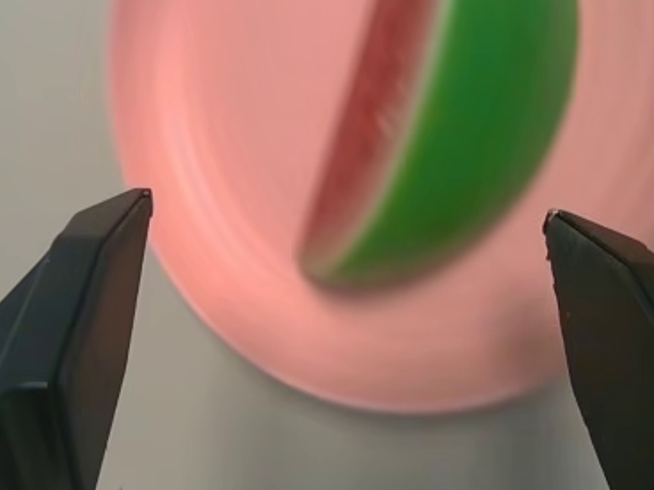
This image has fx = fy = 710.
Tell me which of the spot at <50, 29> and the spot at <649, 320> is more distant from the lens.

The spot at <50, 29>

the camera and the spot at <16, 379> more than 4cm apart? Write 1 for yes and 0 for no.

1

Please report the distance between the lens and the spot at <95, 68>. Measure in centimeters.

27.7cm

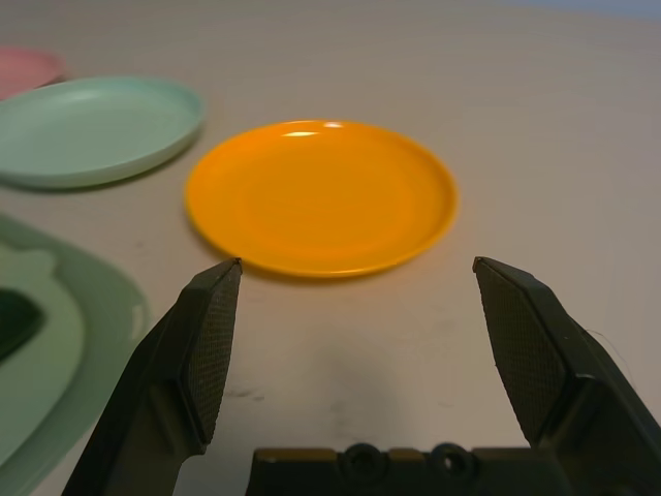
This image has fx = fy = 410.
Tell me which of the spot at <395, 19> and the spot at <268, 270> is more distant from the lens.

The spot at <395, 19>

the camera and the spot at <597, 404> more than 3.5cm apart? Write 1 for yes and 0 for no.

1

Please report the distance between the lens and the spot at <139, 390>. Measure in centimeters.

7.5cm

